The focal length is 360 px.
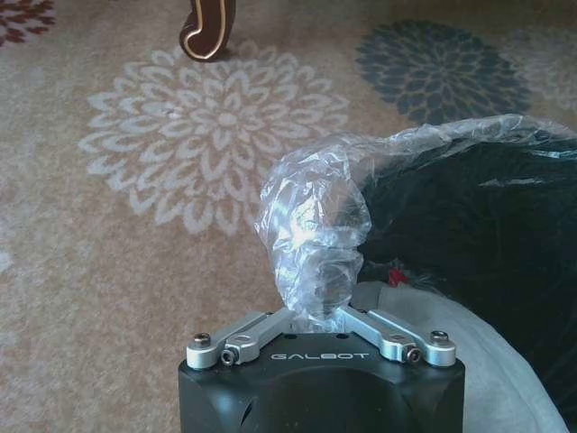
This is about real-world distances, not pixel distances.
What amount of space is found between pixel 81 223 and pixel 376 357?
1.528 feet

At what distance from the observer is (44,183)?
0.49 m

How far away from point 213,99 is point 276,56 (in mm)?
175

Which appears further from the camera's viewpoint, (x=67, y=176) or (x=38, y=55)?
(x=38, y=55)

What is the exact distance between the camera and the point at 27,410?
14.18 inches

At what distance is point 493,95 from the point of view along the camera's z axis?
72.1 cm

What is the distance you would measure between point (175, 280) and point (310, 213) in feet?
1.11

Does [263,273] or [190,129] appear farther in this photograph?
[190,129]

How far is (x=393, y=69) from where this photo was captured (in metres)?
0.72

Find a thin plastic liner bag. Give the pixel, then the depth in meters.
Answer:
[469, 134], 0.186 meters

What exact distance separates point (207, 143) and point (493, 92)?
591 millimetres

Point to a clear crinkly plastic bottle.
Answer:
[314, 236]

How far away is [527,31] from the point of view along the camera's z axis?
2.836 ft

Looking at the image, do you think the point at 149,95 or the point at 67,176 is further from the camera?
the point at 149,95

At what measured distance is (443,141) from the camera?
0.18 meters

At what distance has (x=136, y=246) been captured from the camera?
1.520 feet

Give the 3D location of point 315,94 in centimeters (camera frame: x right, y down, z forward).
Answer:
(4.6, -23.4, 65.4)

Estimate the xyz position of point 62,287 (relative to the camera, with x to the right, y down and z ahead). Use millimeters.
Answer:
(-275, 80, 426)

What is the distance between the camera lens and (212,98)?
616 mm
